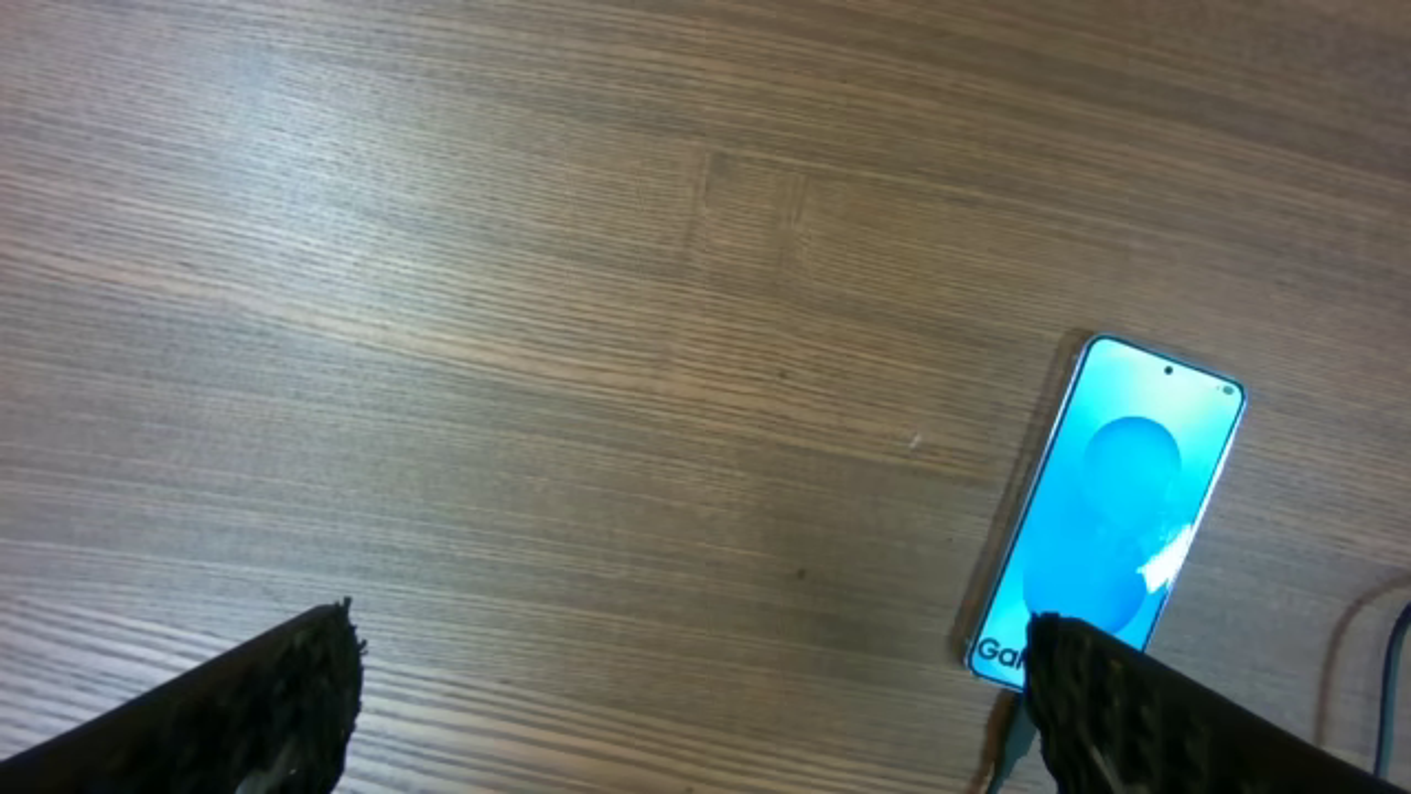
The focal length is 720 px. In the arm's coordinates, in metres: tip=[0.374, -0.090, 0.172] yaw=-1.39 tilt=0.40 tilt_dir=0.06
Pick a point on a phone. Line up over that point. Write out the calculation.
Phone: pixel (1149, 411)
Spot straight below the gripper: (680, 457)
Error right in the picture ≈ 0.185 m
Error up in the picture ≈ 0.020 m
Picture right, in the arm's axes = (cos(yaw), sin(yaw)) = (cos(-1.39), sin(-1.39)) = (0.180, -0.984)
Picture up, in the arm's axes = (-sin(yaw), cos(yaw)) = (0.984, 0.180)
Move = error right · picture right + error up · picture up = 0.185 · (0.180, -0.984) + 0.020 · (0.984, 0.180) = (0.053, -0.178) m
Target = tip + move = (0.374, -0.090) + (0.053, -0.178) = (0.427, -0.268) m
Distance to move = √(0.053² + (-0.178)²) = 0.186 m
Lined up before moving (within 0.02 m)? 0.186 ≥ 0.02, so no
